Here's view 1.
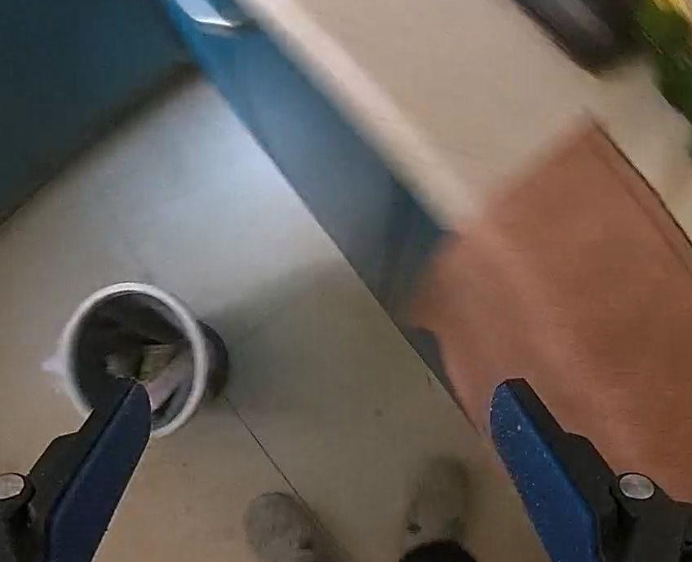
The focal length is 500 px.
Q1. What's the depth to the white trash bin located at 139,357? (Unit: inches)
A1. 33.7

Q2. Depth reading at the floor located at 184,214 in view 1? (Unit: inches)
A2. 39.3

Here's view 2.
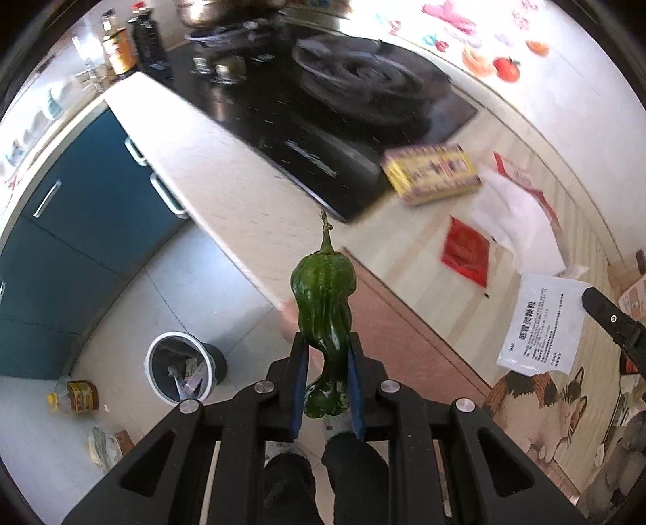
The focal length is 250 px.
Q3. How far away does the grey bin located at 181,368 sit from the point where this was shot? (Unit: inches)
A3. 30.0

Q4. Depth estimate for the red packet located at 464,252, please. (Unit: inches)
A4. 9.8

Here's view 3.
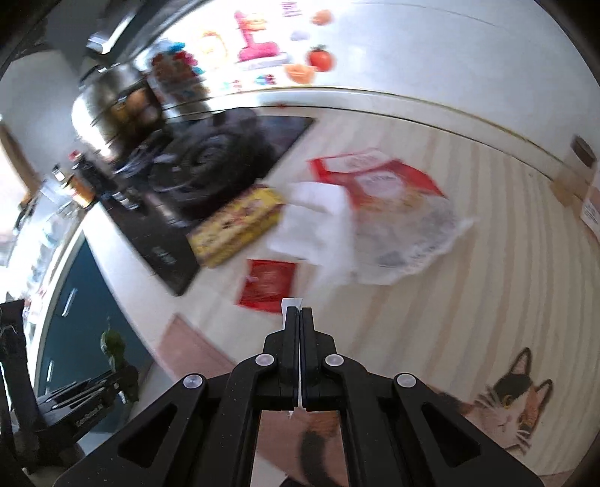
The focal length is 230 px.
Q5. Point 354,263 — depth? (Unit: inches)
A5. 9.4

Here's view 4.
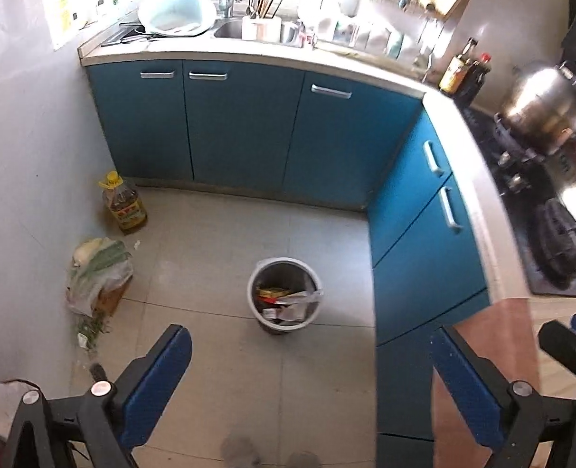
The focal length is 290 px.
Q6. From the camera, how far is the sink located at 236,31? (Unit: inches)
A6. 37.9

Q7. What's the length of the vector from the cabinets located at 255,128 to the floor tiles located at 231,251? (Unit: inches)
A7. 20.8

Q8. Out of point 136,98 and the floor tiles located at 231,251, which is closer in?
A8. point 136,98

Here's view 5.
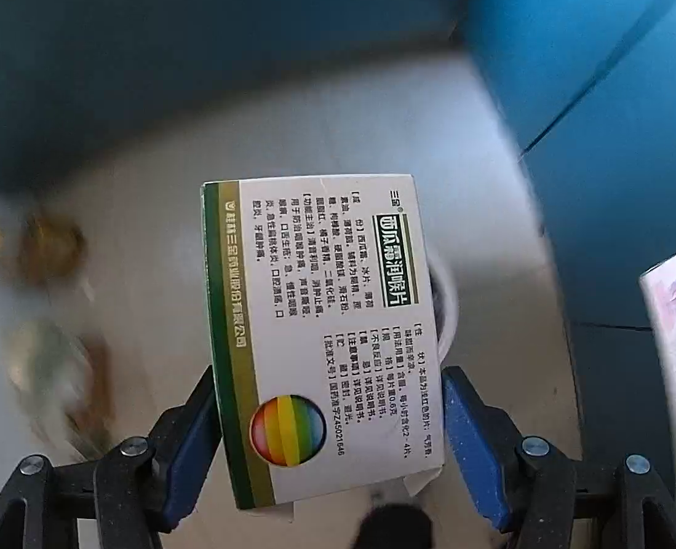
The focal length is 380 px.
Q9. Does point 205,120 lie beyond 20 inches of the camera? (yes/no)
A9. Yes

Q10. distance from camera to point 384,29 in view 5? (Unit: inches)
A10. 26.6

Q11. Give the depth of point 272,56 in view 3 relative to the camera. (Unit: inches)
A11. 14.3

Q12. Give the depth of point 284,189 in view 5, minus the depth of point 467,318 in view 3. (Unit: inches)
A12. -4.0

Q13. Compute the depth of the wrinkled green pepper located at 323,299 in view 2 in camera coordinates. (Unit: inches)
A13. 4.1

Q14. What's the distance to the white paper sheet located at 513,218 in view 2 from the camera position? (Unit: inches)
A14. 10.3

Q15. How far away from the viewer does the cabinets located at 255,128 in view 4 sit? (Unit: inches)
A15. 40.0

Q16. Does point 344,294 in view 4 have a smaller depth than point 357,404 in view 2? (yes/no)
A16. No

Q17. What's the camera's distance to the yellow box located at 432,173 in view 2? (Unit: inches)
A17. 10.0

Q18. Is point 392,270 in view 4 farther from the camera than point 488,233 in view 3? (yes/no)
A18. Yes

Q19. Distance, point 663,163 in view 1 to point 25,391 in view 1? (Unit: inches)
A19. 46.0

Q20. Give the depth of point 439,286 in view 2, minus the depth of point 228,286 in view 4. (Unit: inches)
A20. -36.3

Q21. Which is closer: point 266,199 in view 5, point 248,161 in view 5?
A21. point 266,199 in view 5

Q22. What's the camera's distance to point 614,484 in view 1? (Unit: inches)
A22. 3.1

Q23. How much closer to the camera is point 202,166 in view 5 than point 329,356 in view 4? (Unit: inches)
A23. 9.6

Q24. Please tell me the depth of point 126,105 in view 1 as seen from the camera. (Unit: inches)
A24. 38.9

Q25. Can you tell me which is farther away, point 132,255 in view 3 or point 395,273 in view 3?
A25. point 132,255 in view 3

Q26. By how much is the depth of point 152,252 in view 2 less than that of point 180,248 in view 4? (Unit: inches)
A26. 10.5

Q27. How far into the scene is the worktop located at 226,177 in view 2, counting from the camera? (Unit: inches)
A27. 10.4

